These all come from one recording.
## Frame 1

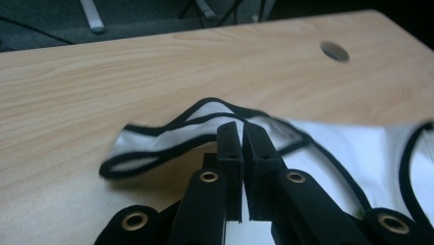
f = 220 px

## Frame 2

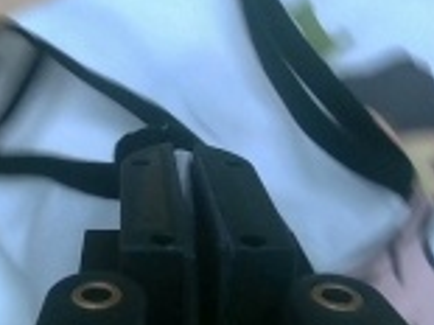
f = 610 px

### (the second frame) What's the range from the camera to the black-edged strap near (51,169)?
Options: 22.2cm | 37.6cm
22.2cm

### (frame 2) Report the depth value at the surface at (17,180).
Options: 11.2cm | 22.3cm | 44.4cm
22.3cm

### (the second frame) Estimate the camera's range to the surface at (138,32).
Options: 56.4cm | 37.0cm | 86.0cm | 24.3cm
24.3cm

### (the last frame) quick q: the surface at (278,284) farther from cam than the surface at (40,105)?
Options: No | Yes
No

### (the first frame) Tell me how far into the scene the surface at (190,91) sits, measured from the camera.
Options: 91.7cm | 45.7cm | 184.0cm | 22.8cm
22.8cm

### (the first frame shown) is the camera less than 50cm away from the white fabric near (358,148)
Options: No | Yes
Yes

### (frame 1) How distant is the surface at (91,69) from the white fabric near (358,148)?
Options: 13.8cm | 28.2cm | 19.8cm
28.2cm

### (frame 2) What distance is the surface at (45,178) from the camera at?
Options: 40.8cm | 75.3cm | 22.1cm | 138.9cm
22.1cm

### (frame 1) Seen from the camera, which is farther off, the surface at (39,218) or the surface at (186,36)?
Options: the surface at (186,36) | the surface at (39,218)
the surface at (186,36)

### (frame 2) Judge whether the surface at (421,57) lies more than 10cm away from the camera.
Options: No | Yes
Yes

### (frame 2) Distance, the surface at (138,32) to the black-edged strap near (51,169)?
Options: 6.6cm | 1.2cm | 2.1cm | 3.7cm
6.6cm

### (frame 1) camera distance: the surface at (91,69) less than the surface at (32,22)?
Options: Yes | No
Yes

